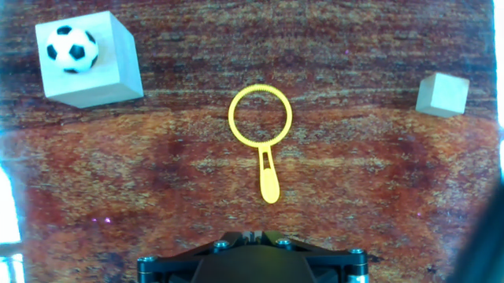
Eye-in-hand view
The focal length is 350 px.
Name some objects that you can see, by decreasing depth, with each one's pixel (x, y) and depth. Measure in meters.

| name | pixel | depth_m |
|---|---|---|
| yellow bubble wand | [270, 189] | 0.332 |
| white cube block | [440, 94] | 0.307 |
| white cube block | [115, 77] | 0.278 |
| small soccer ball | [72, 49] | 0.248 |

